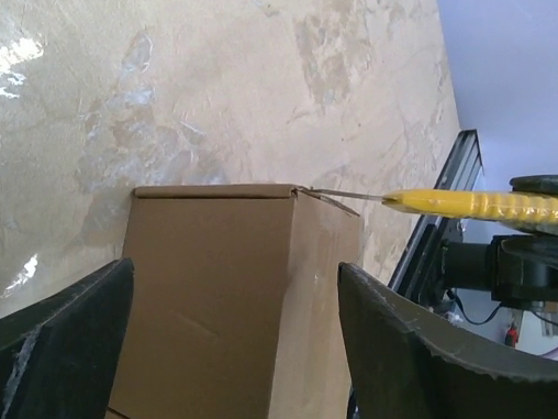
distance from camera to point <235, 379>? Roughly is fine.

Roughly 16 centimeters

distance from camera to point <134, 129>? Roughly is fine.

Roughly 22 centimeters

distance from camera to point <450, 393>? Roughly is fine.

Roughly 7 centimeters

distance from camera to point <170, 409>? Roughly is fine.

Roughly 17 centimeters

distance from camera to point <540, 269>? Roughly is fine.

Roughly 50 centimeters

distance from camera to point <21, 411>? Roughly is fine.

Roughly 7 centimeters

